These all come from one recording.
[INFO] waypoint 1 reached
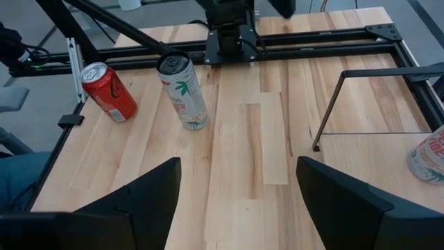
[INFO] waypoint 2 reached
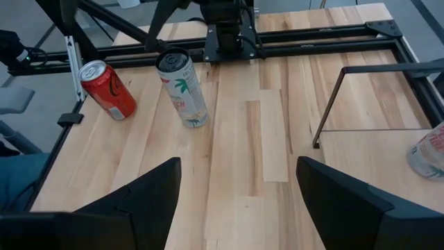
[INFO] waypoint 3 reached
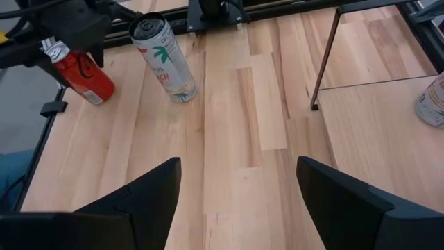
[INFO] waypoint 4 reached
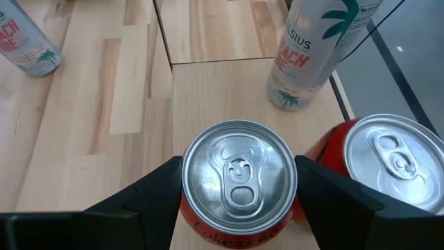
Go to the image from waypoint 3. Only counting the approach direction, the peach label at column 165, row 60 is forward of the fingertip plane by 25.4 centimetres.
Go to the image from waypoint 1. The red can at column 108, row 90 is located 40.9 centimetres from the end effector's fingertips.
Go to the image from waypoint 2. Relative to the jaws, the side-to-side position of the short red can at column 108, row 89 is 23.2 centimetres left.
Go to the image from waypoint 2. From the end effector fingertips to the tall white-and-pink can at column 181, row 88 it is 27.9 centimetres.
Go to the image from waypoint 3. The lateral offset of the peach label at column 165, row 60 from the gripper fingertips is 9.4 centimetres left.
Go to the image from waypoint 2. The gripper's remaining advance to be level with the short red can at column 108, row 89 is 33.7 centimetres.
